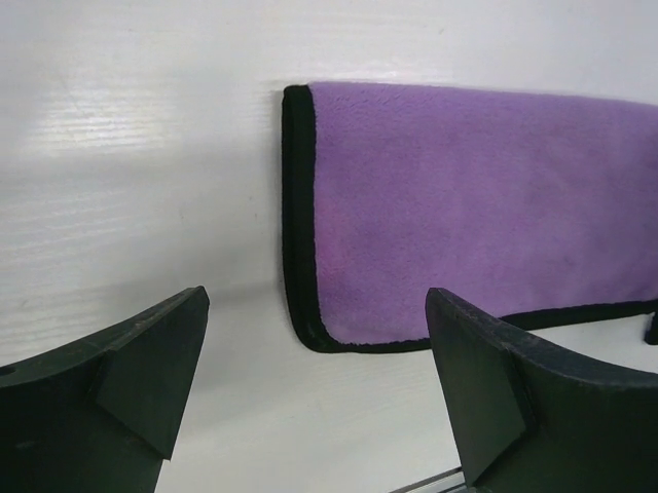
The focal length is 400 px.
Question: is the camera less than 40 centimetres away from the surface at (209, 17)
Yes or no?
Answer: yes

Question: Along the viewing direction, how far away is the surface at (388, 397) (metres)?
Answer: around 0.234 metres

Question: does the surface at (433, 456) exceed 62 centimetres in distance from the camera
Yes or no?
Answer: no

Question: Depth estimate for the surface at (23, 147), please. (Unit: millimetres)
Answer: around 152 millimetres

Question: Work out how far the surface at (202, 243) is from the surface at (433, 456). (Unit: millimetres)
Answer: around 197 millimetres

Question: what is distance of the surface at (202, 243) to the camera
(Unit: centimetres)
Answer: around 18.2 centimetres

